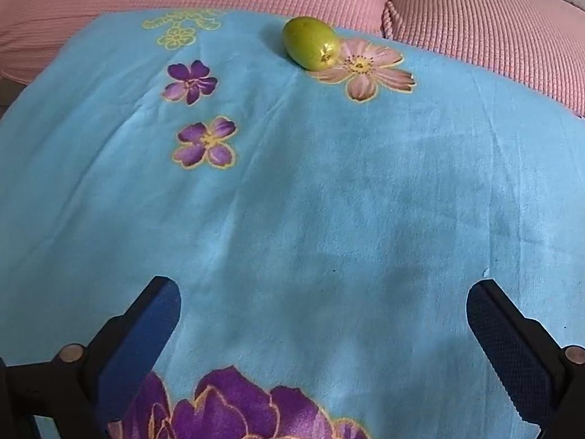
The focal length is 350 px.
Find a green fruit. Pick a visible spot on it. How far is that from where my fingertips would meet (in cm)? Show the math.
Where the fingertips would meet: at (320, 268), depth ~ 13.1 cm
Green fruit: at (313, 44), depth ~ 24.7 cm
Forward = object depth - fingertip depth = 24.7 - 13.1 = 11.6 cm
Right of the fingertips ~ -0.5 cm
Down from the fingertips ~ -13.6 cm
Total distance = sqrt(forward**2 + right**2 + down**2) = sqrt(11.6**2 + (-0.5)**2 + (-13.6)**2) = 17.9 cm
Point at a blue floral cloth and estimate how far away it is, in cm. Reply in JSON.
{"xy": [325, 217], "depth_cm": 18.8}
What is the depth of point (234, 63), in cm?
25.2
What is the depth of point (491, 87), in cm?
27.7
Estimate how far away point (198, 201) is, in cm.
18.2
